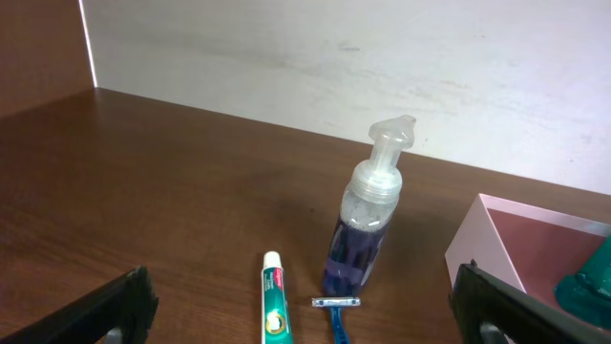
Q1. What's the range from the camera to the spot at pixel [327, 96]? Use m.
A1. 0.597

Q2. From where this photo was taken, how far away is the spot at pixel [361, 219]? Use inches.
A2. 9.7

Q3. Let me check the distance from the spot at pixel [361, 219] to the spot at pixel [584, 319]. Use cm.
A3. 28.1

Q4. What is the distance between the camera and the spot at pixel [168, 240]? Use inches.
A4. 13.1

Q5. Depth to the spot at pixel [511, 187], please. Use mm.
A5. 561

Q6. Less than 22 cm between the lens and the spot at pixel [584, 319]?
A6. no

